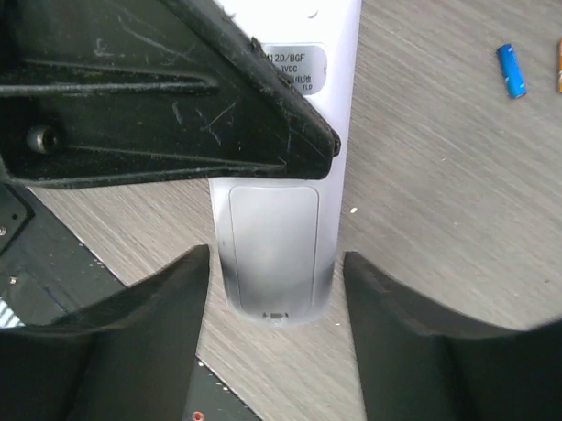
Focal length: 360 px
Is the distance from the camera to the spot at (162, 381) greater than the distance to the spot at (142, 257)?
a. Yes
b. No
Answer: b. No
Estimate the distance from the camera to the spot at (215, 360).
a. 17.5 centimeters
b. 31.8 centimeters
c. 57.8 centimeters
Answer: b. 31.8 centimeters
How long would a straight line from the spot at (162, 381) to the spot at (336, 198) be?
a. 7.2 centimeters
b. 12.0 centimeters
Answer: a. 7.2 centimeters
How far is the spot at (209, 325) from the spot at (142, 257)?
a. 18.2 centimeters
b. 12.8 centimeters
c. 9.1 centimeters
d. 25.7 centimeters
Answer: c. 9.1 centimeters
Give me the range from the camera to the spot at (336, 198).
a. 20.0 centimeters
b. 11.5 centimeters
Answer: b. 11.5 centimeters
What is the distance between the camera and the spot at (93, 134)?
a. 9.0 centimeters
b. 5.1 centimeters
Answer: a. 9.0 centimeters
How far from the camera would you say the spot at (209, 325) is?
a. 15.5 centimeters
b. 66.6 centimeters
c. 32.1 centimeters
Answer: c. 32.1 centimeters
